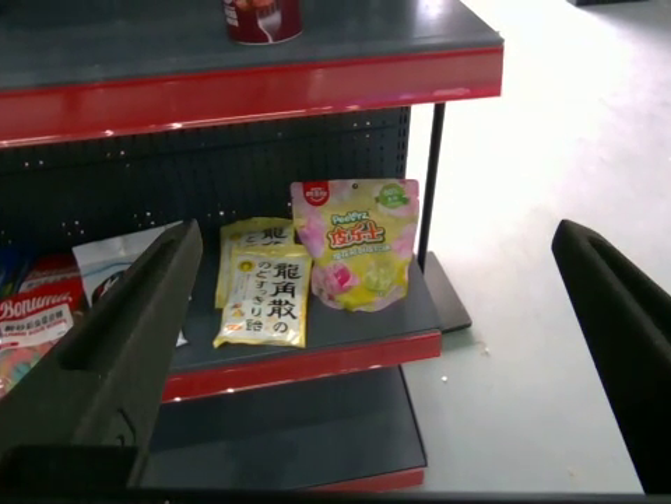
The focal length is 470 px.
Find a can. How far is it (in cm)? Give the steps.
Position in the image: (264, 27)
Endpoints: (227, 22), (301, 22)
Span in the image = 301 - 227 = 74 px
Actual span ≈ 6.1 cm
Distance from the camera = focal length * actual span / span in the image = 470 * 6.1 / 74 = 38.7 cm
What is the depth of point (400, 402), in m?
1.052
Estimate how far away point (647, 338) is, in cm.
8.7
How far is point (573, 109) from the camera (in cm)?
213.9
